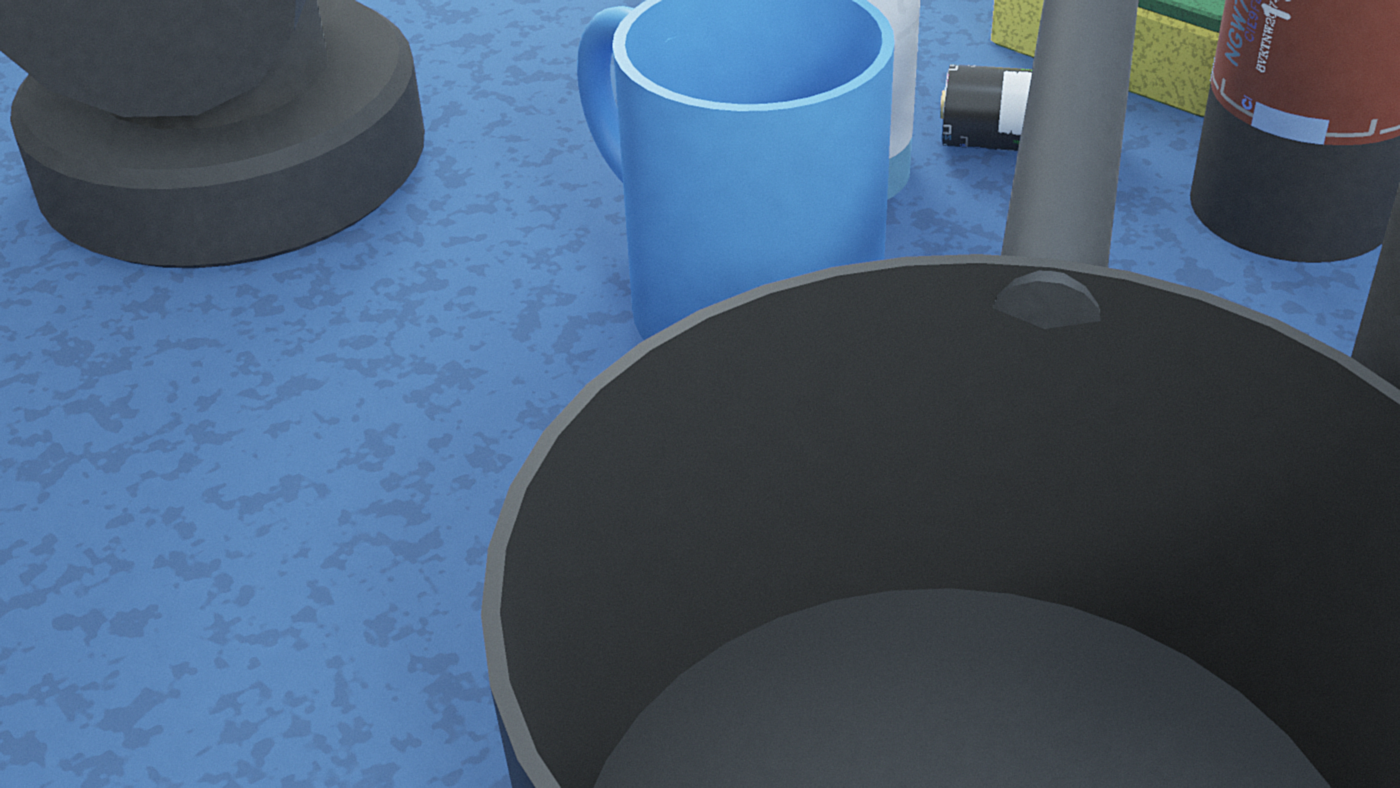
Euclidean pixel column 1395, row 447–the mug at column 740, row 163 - 17.2 cm
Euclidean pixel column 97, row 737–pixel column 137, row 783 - 1.7 cm
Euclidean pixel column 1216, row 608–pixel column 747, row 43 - 20.3 cm
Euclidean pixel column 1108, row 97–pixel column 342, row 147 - 23.6 cm
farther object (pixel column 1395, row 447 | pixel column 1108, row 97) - pixel column 1108, row 97
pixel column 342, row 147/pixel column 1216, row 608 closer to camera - pixel column 1216, row 608
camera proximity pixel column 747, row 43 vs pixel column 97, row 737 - pixel column 97, row 737
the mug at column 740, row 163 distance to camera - 40.9 cm
